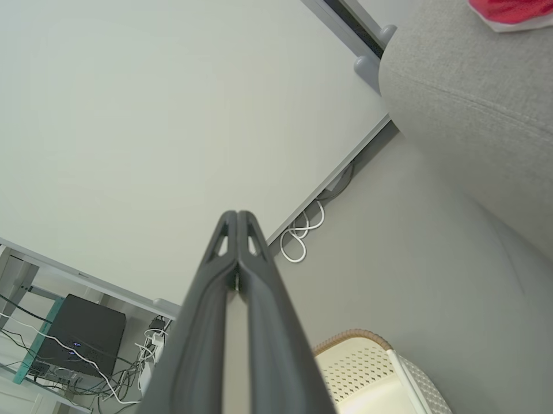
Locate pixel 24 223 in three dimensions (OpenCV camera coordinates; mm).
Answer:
(-712, 47, 699)

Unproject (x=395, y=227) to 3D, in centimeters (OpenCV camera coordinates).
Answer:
(26.4, 4.6, 67.0)

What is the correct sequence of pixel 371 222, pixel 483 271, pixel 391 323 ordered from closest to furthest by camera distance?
pixel 483 271 < pixel 391 323 < pixel 371 222

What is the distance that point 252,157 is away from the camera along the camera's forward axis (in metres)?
0.74

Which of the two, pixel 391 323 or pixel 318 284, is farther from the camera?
pixel 318 284

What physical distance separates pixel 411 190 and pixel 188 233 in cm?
60.2

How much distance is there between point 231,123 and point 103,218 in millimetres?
453

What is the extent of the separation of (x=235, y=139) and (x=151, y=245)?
419mm

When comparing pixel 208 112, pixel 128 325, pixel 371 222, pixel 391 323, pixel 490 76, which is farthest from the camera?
pixel 128 325

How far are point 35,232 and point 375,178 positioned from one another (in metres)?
0.97

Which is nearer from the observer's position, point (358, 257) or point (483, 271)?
point (483, 271)

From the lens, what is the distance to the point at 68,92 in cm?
56.1

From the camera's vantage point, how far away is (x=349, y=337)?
17.20 inches

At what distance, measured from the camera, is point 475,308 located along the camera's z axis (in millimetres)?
481

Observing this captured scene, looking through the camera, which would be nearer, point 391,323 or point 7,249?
point 391,323

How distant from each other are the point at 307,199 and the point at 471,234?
1.328ft

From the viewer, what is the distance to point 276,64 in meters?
0.63

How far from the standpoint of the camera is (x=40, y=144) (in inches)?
23.76

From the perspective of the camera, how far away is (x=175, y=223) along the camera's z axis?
799mm

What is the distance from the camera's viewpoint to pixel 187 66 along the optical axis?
59.3cm

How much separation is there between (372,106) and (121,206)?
71.6 cm

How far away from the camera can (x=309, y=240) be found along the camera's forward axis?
86.8 cm

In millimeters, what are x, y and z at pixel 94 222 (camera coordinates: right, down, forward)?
(-521, 44, 743)
